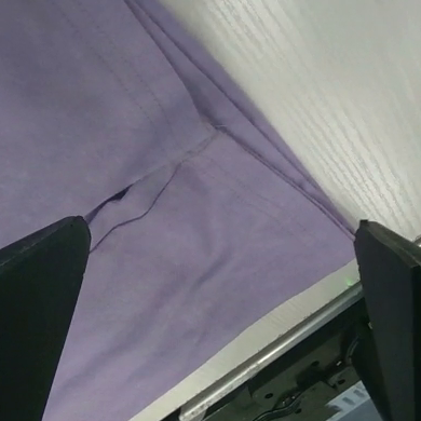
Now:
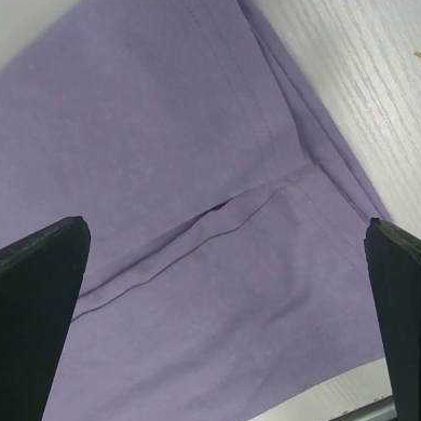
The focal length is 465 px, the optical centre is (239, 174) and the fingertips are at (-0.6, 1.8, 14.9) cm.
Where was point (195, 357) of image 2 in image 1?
[125, 339]
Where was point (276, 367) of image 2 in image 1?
[210, 324]
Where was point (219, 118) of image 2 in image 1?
[96, 99]
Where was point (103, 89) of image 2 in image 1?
out of view
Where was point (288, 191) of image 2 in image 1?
[192, 162]
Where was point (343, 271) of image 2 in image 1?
[261, 223]
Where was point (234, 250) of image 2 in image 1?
[146, 234]
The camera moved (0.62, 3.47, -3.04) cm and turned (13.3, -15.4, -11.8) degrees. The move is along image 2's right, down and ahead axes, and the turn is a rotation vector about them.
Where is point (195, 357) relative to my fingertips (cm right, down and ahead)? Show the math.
Same point in image 1: (125, 339)
Lens distortion: small
With the camera's turn undone = (125, 339) rotated by (-13.3, 15.4, 11.8) degrees = (202, 447)
Disparity in y = 447 - 357 = 90 px
Pixels from centre = 447 - 174 = 273 px
Depth = (focal length * move down - pixels from centre * move ahead) / disparity = (465 * 3.47 - 273 * (-3.04)) / 90 = (1613.55 - (-829.92)) / 90 = 2443.47 / 90 = 27.1 cm
Right of the camera = (x - centre x) * depth / focal length = (195 - 239) * 27.1 / 465 = -2.6 cm
Down from the camera = (y - centre y) * depth / focal length = (357 - 174) * 27.1 / 465 = 10.7 cm
From the fingertips = (right, down, depth) - fingertips = (-2.6, 10.7, 27.1) - (-0.6, 1.8, 14.9) = (-2.0, 8.9, 12.2) cm
Between the fingers? no
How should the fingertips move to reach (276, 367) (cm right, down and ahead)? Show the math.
Same point in image 1: (210, 324)
Lens distortion: small
With the camera's turn undone = (210, 324) rotated by (-13.3, 15.4, 11.8) degrees = (293, 461)
Disparity in y = 461 - 367 = 94 px
Pixels from centre = 461 - 174 = 287 px
Depth = (focal length * move down - pixels from centre * move ahead) / disparity = (465 * 3.47 - 287 * (-3.04)) / 94 = (1613.55 - (-872.48)) / 94 = 2486.03 / 94 = 26.4 cm
Right of the camera = (x - centre x) * depth / focal length = (276 - 239) * 26.4 / 465 = 2.1 cm
Down from the camera = (y - centre y) * depth / focal length = (367 - 174) * 26.4 / 465 = 11.0 cm
From the fingertips = (right, down, depth) - fingertips = (2.1, 11.0, 26.4) - (-0.6, 1.8, 14.9) = (2.7, 9.2, 11.5) cm
Between the fingers? no
